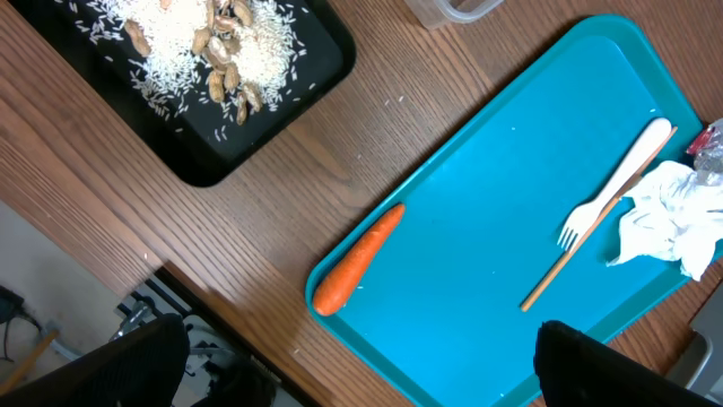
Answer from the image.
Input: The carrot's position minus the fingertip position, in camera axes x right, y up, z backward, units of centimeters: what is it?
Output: -2.7, -5.0, -26.4
